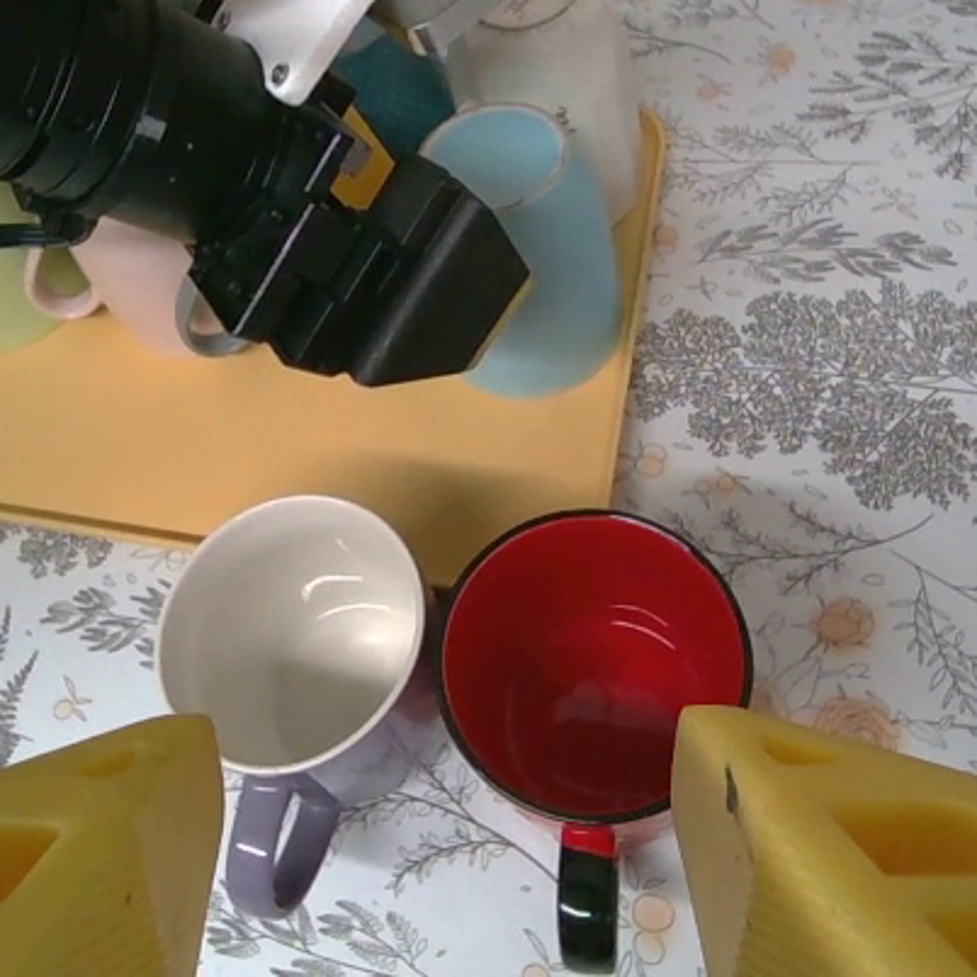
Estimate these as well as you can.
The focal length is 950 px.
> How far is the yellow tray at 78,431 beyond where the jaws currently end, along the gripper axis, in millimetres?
334 millimetres.
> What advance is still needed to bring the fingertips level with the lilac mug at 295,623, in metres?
0.212 metres.
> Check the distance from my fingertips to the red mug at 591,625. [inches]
10.2 inches.
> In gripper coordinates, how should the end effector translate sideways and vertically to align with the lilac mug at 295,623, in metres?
Left 0.051 metres, then down 0.153 metres.
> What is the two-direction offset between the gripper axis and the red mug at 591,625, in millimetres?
Right 57 millimetres, then down 149 millimetres.
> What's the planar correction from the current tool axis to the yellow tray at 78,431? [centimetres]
Left 16.9 centimetres, then down 13.6 centimetres.
